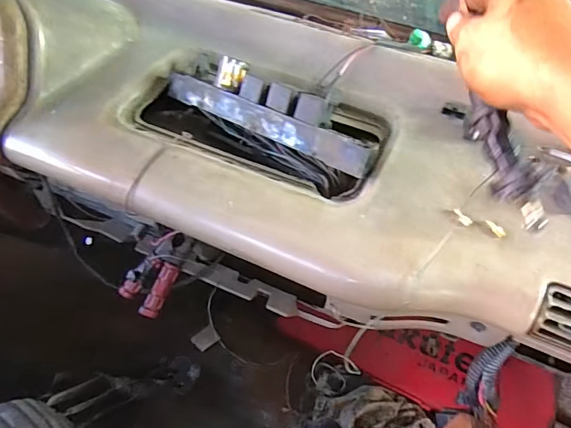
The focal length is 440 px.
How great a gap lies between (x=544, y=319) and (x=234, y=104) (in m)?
0.371

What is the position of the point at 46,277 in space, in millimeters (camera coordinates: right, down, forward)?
(-537, 144, 1072)

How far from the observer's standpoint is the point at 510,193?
0.934 ft

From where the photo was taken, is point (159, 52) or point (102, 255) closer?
point (159, 52)

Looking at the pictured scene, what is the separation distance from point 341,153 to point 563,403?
717 mm

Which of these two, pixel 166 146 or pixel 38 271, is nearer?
pixel 166 146

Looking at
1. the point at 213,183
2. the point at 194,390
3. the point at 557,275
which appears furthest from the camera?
the point at 194,390

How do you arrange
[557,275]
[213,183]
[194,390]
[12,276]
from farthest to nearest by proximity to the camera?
[12,276] → [194,390] → [213,183] → [557,275]

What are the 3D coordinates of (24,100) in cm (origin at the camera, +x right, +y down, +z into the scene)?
(-27.5, -12.2, 50.6)

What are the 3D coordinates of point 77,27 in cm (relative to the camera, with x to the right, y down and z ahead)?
(-23.0, -20.9, 52.5)

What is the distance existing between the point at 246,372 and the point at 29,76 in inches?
24.66

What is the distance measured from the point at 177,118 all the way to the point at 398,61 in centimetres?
28.3

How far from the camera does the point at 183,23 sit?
55.3 centimetres

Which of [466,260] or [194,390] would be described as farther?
[194,390]

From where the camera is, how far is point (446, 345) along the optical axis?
0.769 meters

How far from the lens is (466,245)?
37.1 centimetres

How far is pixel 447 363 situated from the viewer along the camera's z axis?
29.98 inches

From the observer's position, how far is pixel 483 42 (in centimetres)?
25.0

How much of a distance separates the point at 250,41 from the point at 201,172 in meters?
0.205

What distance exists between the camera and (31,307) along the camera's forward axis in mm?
1055

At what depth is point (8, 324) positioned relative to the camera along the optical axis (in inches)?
40.40

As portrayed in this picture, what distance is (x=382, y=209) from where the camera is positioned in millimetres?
400

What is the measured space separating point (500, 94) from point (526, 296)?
18.7 cm
